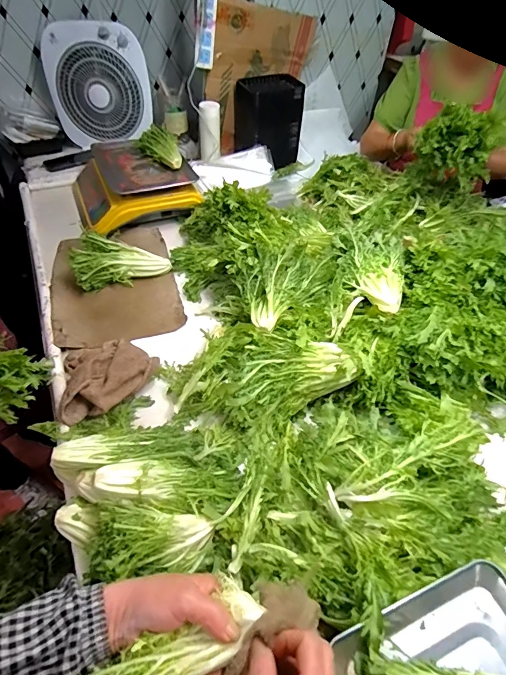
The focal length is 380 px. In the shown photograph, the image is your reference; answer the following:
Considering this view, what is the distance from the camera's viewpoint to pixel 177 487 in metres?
0.547

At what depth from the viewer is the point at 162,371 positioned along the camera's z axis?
2.463 feet

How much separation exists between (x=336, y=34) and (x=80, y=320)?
4.145 ft

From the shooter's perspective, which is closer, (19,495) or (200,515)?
(200,515)

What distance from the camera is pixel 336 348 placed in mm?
689

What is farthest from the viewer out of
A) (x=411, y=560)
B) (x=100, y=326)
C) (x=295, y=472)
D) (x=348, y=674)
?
(x=100, y=326)

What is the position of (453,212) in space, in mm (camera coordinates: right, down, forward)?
(525, -327, 999)

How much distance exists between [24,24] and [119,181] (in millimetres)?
696

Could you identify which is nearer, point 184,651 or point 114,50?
point 184,651

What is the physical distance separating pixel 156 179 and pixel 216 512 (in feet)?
2.942

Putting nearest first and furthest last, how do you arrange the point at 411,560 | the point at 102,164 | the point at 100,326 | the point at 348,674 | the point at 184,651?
the point at 184,651
the point at 348,674
the point at 411,560
the point at 100,326
the point at 102,164

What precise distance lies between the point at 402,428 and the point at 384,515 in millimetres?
173

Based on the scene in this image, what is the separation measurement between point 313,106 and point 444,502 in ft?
4.512

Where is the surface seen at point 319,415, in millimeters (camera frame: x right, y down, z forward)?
(110, 130, 631)

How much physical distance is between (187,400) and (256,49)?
3.724 ft

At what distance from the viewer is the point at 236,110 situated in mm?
1273

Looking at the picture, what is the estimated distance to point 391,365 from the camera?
2.267 feet

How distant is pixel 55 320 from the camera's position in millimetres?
815

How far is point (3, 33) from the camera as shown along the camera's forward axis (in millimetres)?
1183

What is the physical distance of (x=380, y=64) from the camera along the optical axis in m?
1.424

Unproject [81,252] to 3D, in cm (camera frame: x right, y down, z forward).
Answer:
(-39.3, -19.5, 87.5)

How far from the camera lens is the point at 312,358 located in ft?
2.238

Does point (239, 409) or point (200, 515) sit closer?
point (200, 515)
